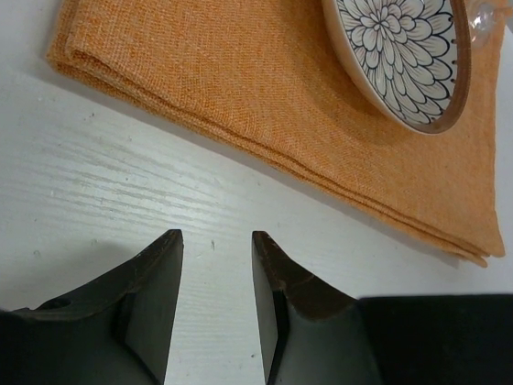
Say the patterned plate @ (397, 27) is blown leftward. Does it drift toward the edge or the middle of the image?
The middle.
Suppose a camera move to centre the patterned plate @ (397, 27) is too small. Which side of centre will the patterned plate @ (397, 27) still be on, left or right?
Right.
